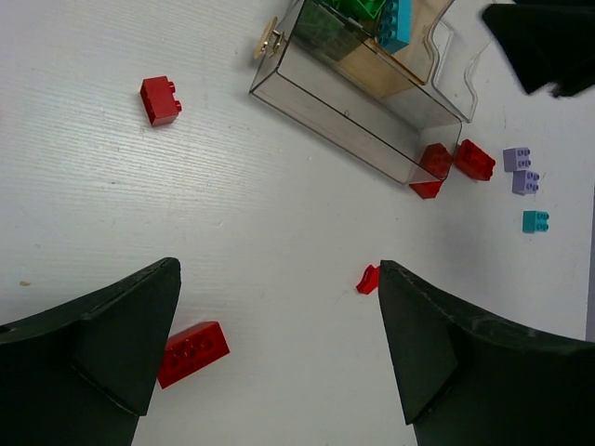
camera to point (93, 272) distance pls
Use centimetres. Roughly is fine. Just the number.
30
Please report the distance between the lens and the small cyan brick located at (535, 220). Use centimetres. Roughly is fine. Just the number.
55
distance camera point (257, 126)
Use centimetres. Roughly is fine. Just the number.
37
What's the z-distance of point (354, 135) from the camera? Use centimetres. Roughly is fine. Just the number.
38
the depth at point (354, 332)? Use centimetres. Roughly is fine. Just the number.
42
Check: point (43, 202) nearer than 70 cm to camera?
Yes.
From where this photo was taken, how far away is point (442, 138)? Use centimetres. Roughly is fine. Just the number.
43
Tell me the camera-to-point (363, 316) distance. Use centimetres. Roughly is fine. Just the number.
43
